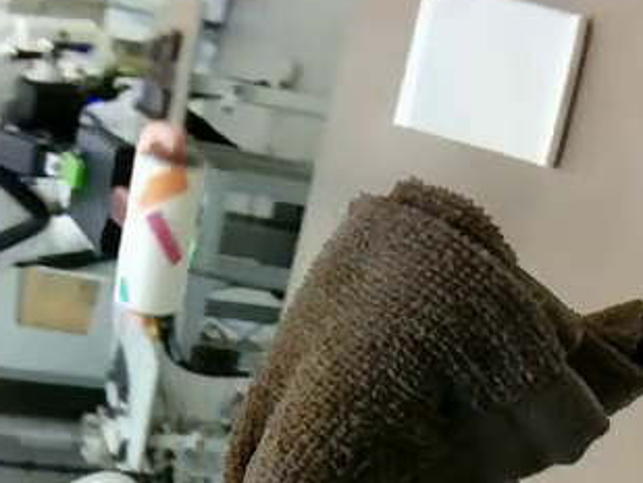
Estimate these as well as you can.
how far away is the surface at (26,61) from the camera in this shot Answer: About 26.0 in from the camera.
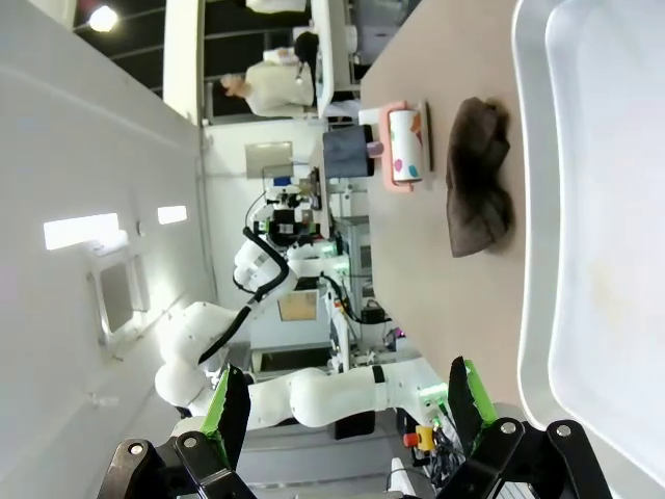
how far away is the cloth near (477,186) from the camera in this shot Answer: About 14.4 in from the camera.
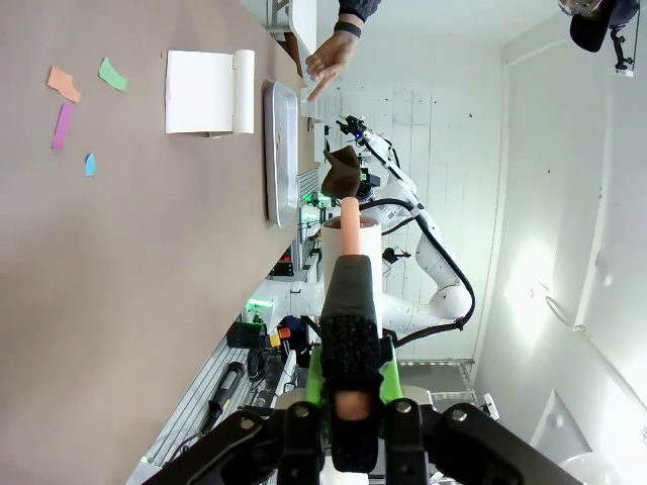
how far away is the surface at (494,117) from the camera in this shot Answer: About 140.5 in from the camera.
